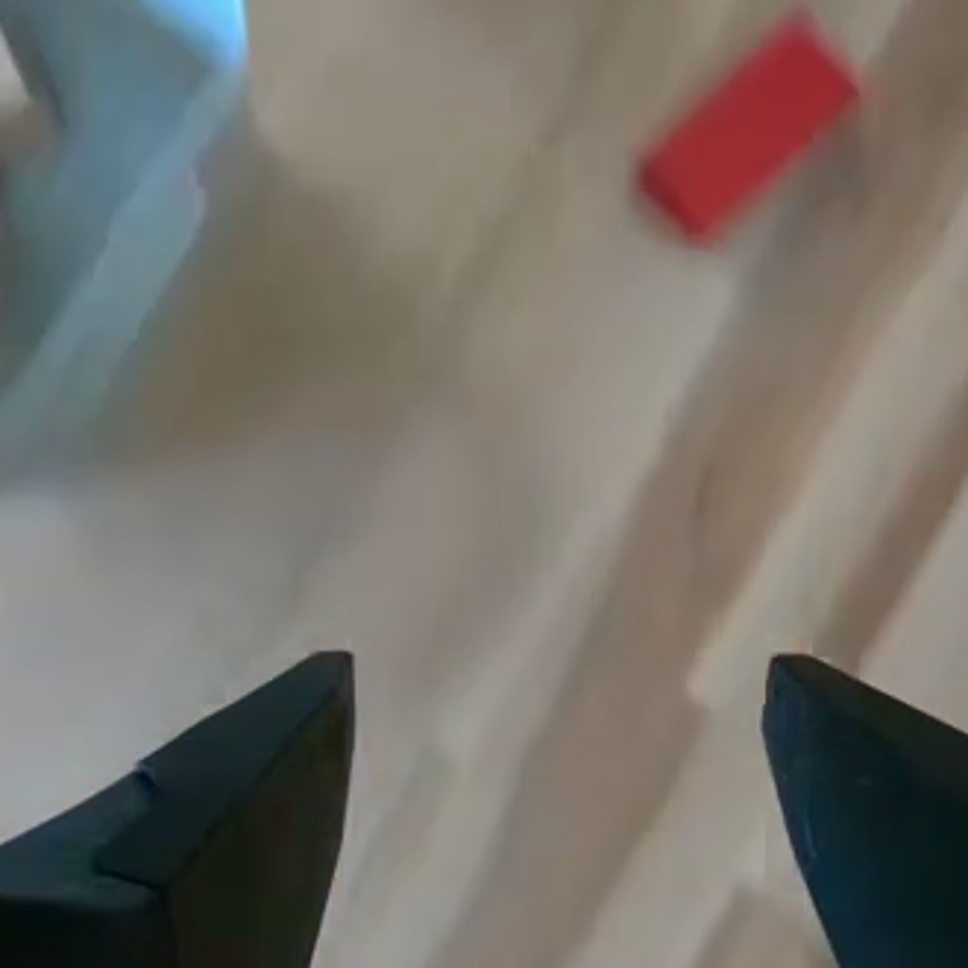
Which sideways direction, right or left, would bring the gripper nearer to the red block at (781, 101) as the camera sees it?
right
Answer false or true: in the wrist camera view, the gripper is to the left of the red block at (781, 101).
true
